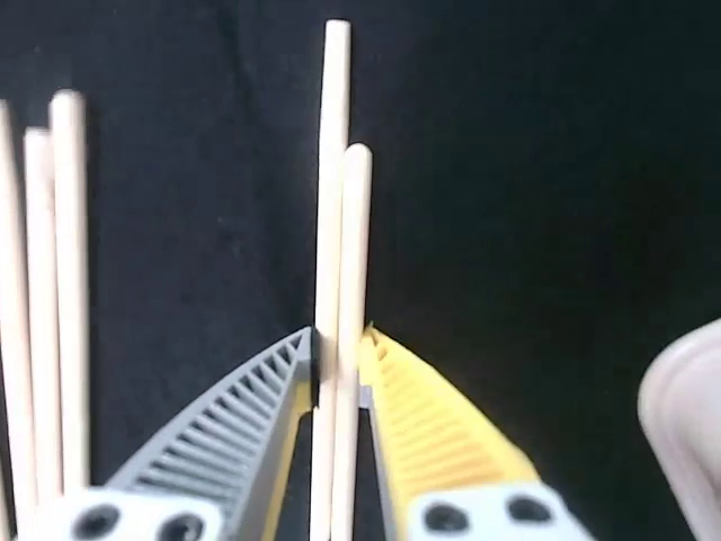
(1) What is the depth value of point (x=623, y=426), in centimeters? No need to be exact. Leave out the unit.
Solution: 13
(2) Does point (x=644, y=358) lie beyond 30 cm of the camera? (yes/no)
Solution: No.
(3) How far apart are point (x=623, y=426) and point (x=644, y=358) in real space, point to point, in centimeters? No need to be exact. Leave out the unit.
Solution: 2
